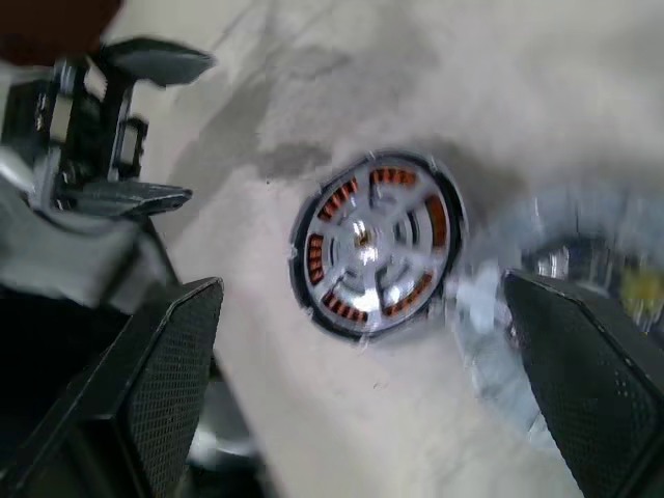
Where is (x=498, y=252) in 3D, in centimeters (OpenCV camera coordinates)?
(6.5, 0.2, 15.4)

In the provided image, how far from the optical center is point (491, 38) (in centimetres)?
20.6

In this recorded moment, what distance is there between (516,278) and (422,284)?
0.076 metres

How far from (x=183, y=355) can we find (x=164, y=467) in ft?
0.062

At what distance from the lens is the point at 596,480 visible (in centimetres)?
6.8

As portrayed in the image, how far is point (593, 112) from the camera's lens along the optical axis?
168 millimetres

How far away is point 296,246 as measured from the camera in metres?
0.221

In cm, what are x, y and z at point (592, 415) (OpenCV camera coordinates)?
(4.5, 2.8, 6.8)

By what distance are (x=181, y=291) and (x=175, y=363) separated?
19mm

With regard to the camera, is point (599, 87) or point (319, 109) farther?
point (319, 109)

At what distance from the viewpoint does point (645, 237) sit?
127 mm

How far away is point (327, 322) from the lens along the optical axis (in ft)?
0.660

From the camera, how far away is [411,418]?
191 millimetres

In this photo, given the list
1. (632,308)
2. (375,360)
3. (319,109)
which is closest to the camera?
(632,308)

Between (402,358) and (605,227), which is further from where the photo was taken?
(402,358)

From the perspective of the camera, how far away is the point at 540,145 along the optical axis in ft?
0.592

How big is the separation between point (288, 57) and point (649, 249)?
0.275m

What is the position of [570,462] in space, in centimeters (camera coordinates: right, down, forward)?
(4.6, 4.1, 7.6)

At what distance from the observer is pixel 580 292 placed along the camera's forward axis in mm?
79

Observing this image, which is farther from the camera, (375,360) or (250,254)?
(250,254)

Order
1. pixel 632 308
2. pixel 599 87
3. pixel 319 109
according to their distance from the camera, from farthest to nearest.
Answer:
1. pixel 319 109
2. pixel 599 87
3. pixel 632 308

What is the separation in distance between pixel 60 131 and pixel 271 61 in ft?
0.581
